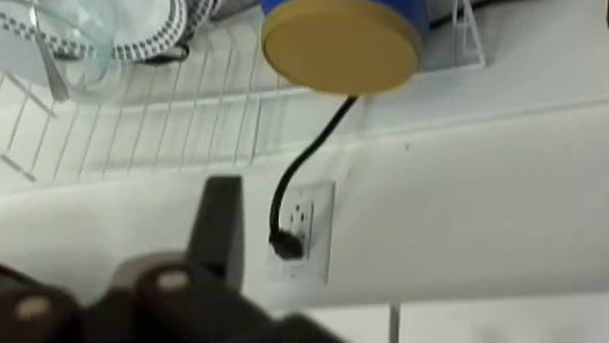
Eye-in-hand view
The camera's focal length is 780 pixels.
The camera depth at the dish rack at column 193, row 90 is 100.1 centimeters.
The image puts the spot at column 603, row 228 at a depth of 70.9 centimeters.
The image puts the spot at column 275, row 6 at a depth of 71.7 centimeters.
